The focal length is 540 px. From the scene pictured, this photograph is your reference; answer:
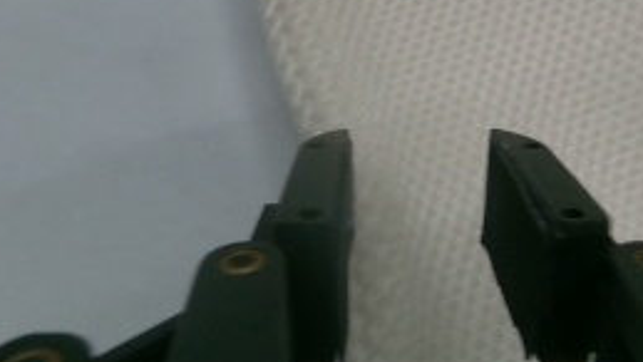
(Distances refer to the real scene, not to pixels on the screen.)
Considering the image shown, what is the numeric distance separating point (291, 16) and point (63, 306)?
88 mm

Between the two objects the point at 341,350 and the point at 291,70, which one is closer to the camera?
the point at 341,350

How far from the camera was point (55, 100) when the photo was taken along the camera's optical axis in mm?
144

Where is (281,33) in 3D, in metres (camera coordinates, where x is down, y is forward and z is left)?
(-0.037, 0.135, 0.010)

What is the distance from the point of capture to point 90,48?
0.489 ft

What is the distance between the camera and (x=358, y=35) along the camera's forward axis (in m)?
0.146

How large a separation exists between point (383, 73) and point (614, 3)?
0.077 meters

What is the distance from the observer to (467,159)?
0.134 meters

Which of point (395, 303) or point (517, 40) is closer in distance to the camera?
point (395, 303)

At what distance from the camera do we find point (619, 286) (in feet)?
0.211

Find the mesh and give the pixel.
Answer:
[589, 30]

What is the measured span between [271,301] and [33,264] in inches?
3.62

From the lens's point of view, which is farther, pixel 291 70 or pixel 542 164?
pixel 291 70

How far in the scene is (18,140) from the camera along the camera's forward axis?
0.462ft

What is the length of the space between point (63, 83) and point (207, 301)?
0.105m

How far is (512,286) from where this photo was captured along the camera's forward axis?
0.084 meters

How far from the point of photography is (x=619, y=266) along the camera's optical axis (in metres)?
0.066

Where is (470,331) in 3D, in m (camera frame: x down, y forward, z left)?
(0.030, 0.109, -0.030)
